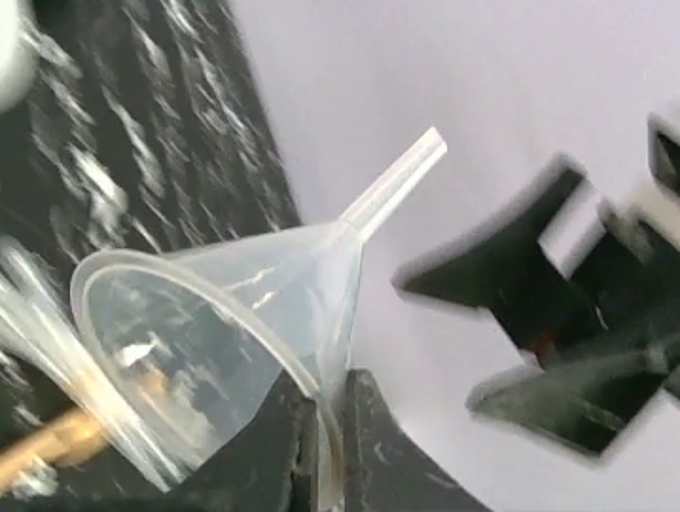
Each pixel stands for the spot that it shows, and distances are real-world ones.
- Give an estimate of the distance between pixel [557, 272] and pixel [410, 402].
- Just about 45 centimetres.
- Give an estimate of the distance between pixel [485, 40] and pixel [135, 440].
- Just about 46 centimetres.
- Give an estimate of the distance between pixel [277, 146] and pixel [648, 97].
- Just about 33 centimetres.
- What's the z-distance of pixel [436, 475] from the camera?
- Close to 9 centimetres.
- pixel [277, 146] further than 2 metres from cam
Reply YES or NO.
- NO
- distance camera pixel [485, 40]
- It's about 67 centimetres away.
